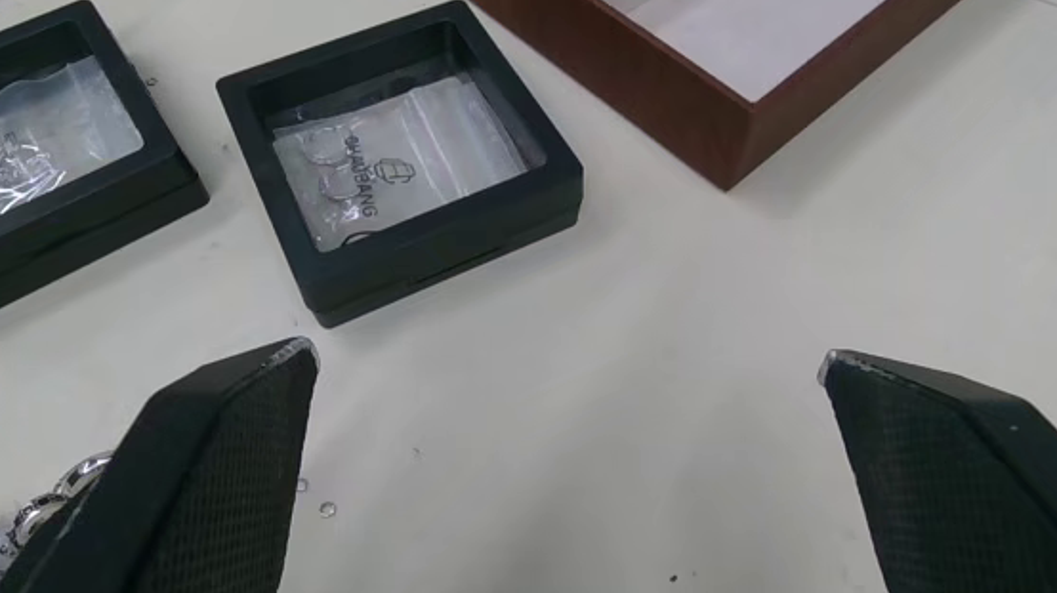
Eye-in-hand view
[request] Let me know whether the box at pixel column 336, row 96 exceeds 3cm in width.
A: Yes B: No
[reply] A
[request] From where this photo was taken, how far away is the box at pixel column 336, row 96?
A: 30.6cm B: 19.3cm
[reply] B
